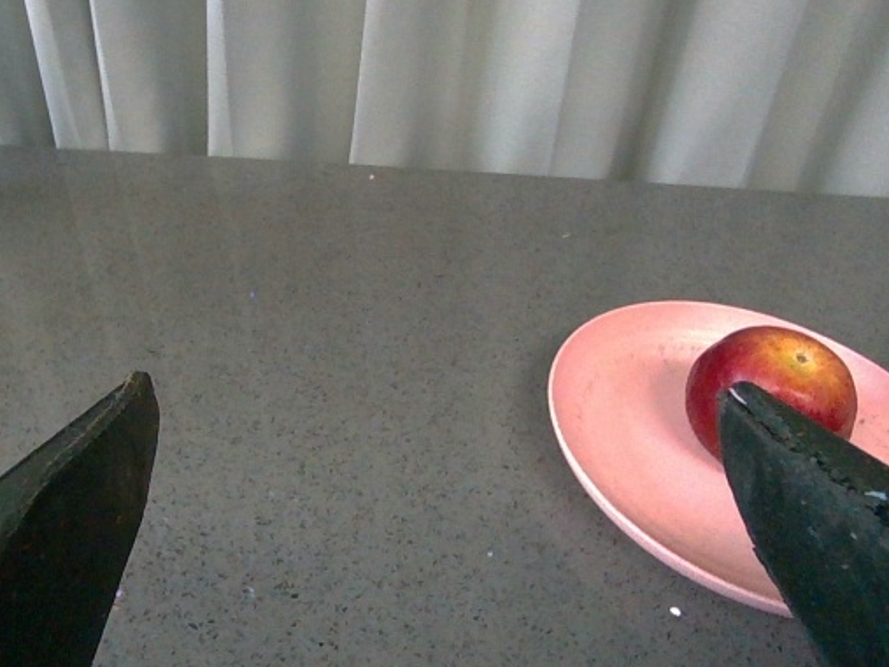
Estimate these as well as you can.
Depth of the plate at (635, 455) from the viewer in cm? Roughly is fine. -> 40 cm.
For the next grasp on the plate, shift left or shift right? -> Right.
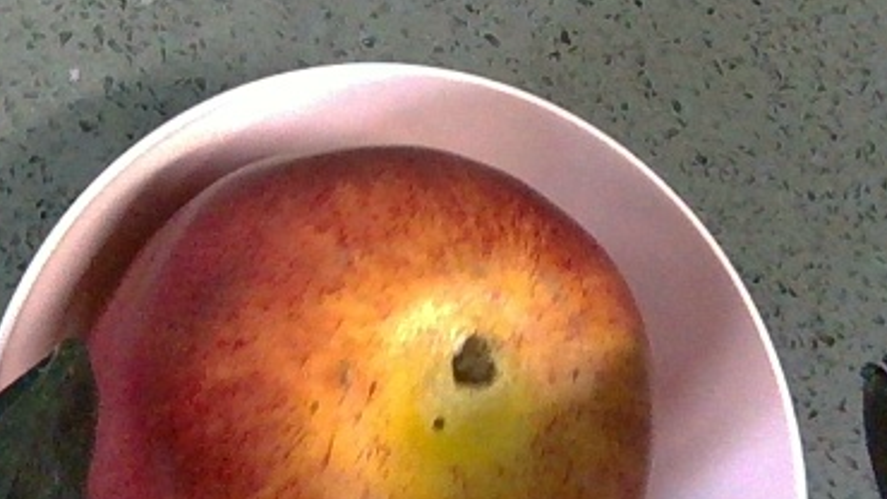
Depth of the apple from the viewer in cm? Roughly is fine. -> 10 cm.
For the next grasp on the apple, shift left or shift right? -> Left.
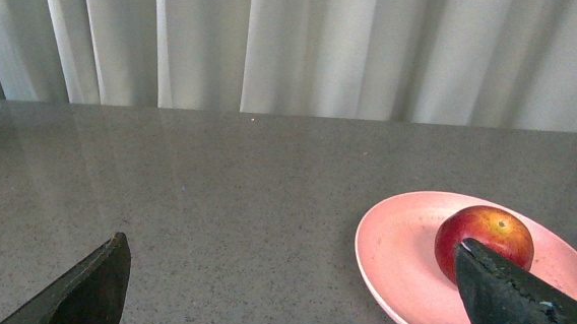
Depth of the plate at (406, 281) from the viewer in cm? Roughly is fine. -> 40 cm.
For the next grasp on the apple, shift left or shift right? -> Right.
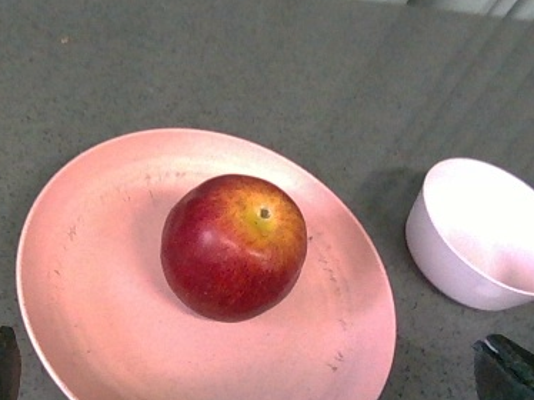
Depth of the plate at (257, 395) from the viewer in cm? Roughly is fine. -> 31 cm.
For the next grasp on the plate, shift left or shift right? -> Right.
